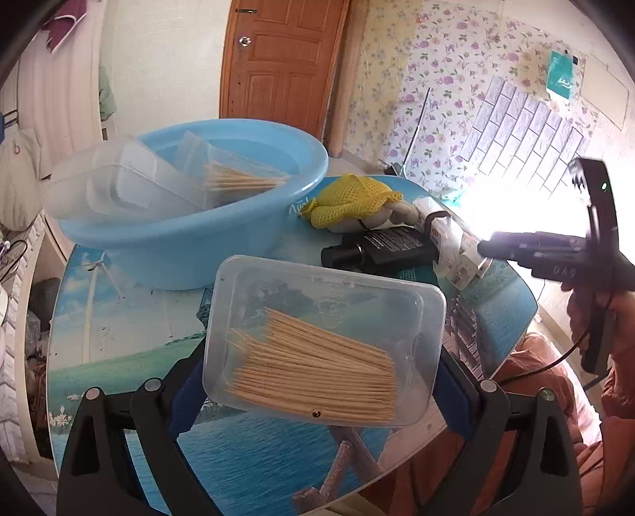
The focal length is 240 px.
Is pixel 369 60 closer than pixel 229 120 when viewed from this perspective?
No

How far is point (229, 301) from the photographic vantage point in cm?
8.8

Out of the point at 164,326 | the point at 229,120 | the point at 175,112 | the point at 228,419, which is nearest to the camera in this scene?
the point at 228,419

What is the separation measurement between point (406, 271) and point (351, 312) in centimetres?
14.8

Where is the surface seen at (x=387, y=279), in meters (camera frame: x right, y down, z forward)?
(0.026, 0.005, 0.091)

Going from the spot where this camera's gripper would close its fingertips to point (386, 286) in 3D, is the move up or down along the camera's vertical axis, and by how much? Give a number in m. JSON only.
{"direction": "up", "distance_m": 0.027}

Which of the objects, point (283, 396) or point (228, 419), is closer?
point (283, 396)

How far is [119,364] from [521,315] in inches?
16.07

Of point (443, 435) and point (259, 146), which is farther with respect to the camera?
point (259, 146)

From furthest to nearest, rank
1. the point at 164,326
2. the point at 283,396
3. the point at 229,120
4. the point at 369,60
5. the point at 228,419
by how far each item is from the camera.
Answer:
the point at 369,60, the point at 229,120, the point at 164,326, the point at 228,419, the point at 283,396

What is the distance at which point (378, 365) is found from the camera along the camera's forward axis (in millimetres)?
85

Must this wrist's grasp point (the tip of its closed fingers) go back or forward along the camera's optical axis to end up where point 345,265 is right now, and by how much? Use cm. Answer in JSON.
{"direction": "forward", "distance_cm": 7.8}

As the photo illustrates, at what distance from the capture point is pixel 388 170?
1.43m

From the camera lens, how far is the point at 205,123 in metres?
0.25

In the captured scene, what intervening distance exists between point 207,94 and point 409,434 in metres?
1.65

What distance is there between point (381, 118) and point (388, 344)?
5.765 ft

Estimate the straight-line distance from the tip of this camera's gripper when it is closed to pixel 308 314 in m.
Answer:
0.04

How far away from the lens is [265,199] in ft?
0.40

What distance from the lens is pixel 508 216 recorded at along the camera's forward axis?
3.342 ft

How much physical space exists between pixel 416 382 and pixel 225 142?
310mm

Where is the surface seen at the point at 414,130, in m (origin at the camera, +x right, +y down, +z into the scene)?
(0.607, -0.856, 1.285)

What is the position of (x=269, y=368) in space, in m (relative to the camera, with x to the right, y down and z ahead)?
(-0.018, 0.037, 0.083)

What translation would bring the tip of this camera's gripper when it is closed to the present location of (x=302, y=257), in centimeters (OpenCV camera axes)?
(-1.5, -4.3, 9.9)

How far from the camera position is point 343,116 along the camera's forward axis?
1.60m

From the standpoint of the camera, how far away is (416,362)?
0.08m

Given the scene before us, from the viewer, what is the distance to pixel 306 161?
19.9cm

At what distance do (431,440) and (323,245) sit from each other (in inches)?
7.90
